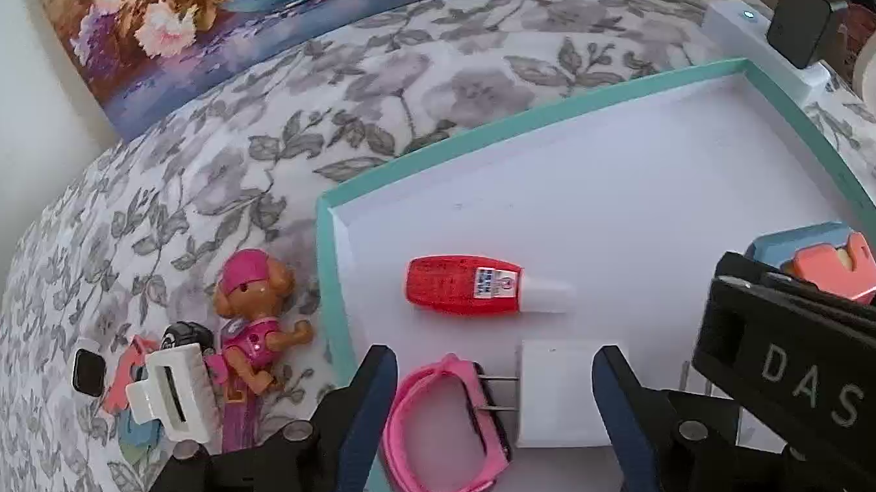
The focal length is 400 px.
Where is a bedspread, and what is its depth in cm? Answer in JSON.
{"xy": [628, 23], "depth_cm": 28.2}
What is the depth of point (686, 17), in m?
0.283
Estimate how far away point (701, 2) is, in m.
0.296
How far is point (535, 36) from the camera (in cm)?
28.3
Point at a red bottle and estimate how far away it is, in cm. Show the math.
Position in the image: (445, 284)
Edge pixels: (406, 282), (571, 290)
Span in the image = √((571 − 406)² + (290 − 282)²) = 165 px
Actual span ≈ 7.3 cm
Distance from the camera = focal length × actual span / span in the image = 400 × 7.3 / 165 = 17.7 cm
